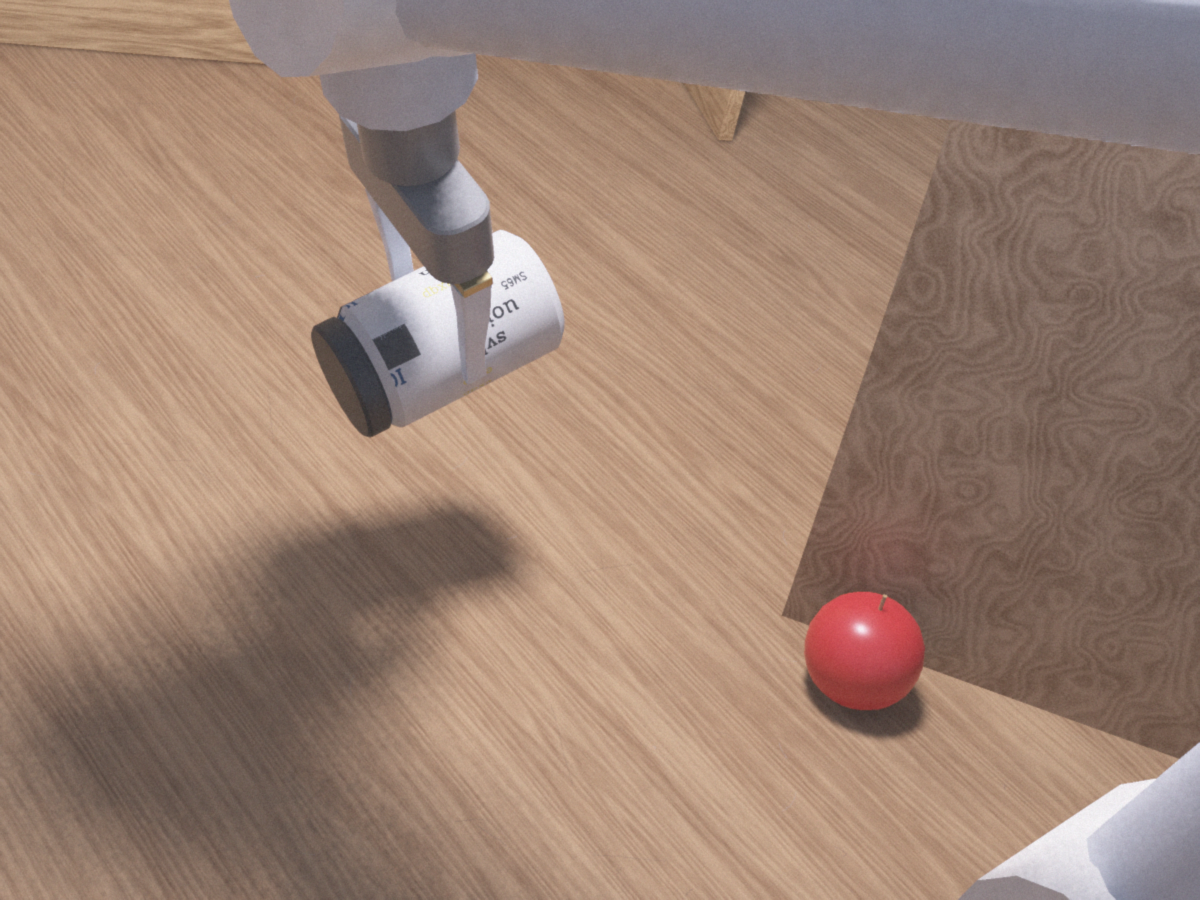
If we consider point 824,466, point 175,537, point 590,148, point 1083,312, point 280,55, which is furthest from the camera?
point 590,148

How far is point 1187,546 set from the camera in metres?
0.98

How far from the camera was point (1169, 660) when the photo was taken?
1.02 metres

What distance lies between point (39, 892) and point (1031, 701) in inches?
22.96

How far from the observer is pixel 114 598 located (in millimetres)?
977

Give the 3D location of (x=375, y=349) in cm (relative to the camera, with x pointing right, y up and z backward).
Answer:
(-11.8, 5.3, -91.2)

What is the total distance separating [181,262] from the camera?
4.205 ft

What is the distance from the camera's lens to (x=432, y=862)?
86.9 centimetres

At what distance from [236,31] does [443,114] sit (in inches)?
33.45

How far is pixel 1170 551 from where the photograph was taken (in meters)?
0.98

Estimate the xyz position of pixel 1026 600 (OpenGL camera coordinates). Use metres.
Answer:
(0.251, -0.089, -1.025)

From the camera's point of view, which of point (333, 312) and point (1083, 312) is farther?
point (333, 312)

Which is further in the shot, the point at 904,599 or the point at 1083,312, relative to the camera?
the point at 904,599

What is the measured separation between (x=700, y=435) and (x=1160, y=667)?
36.1cm

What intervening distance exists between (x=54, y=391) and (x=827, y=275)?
25.81 inches

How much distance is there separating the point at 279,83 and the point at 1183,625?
37.08 inches

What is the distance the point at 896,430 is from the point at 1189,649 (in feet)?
0.70

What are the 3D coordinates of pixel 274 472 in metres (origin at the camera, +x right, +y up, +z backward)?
(-0.206, -0.014, -1.100)

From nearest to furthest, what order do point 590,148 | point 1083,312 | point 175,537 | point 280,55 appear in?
point 280,55 < point 1083,312 < point 175,537 < point 590,148

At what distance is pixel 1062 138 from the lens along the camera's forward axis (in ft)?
2.89

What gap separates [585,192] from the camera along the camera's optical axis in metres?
1.51

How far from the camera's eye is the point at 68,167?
1362mm

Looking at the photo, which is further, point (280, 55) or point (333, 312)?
point (333, 312)
